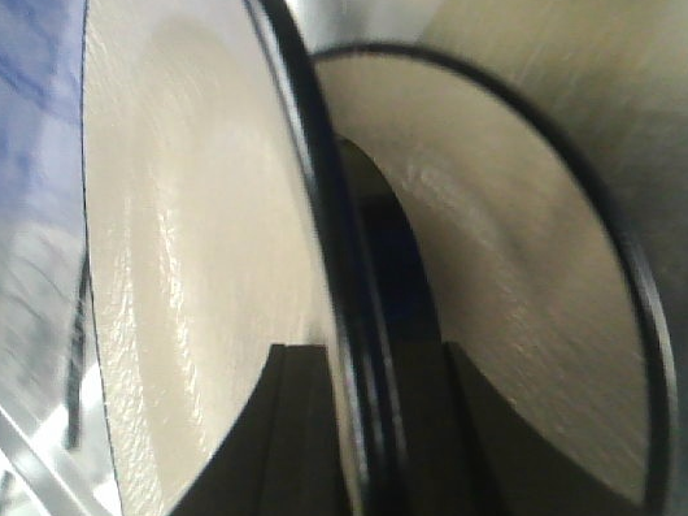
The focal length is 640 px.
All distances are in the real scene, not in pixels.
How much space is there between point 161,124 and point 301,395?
133 millimetres

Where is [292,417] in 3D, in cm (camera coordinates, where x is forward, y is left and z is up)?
(8.8, 0.7, -2.1)

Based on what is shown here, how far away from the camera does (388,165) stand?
22.8 cm

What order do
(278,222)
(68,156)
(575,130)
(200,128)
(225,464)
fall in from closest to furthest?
(225,464), (278,222), (200,128), (575,130), (68,156)

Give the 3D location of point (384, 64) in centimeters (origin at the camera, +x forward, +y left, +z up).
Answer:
(21.3, -1.4, 6.6)

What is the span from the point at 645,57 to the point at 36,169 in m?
0.43

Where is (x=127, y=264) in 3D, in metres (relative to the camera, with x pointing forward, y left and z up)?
(0.235, 0.078, -0.002)

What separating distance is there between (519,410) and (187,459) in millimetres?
109

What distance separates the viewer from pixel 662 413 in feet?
0.53

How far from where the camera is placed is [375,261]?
18.0 cm

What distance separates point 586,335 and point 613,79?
8.6cm

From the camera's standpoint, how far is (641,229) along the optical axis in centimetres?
20.2

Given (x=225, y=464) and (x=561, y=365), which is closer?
(x=225, y=464)

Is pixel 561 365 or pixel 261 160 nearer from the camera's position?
pixel 261 160

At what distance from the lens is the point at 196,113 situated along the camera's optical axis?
7.09 inches

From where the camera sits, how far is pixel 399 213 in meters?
0.19

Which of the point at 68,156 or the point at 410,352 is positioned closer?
the point at 410,352

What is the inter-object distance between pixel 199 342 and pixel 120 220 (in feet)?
0.19

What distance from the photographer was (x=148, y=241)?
224mm

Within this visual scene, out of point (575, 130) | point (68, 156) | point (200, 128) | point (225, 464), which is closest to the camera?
point (225, 464)

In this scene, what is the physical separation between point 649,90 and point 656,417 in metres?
0.10

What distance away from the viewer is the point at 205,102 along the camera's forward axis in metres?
0.17

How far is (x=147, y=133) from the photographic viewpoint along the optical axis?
0.682ft
